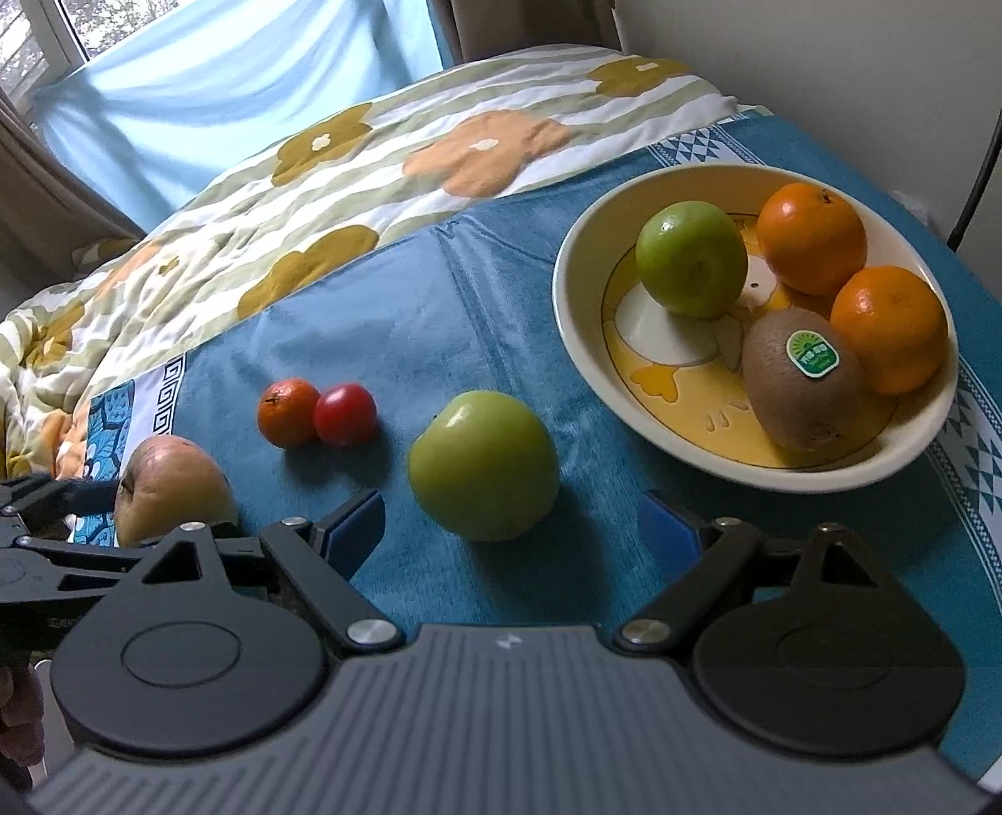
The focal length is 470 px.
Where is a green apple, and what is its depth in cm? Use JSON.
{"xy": [481, 468], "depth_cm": 15.1}
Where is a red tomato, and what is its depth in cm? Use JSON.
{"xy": [346, 417], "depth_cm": 20.6}
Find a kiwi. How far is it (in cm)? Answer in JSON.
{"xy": [801, 411], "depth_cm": 14.1}
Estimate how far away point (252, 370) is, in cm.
27.2
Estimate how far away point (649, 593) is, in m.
0.151
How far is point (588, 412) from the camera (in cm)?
19.8
